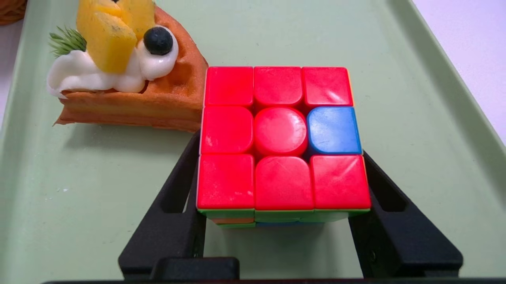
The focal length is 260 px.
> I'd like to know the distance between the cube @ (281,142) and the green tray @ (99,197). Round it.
about 11 centimeters
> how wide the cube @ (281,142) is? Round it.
about 2 centimeters
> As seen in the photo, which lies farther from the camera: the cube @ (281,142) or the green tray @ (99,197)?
the green tray
